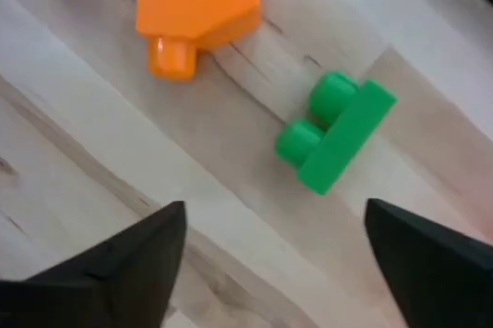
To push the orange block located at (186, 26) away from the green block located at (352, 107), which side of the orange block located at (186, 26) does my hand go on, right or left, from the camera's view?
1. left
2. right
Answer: 2
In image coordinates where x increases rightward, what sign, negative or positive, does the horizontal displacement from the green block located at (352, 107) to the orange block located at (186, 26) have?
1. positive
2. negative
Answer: 2
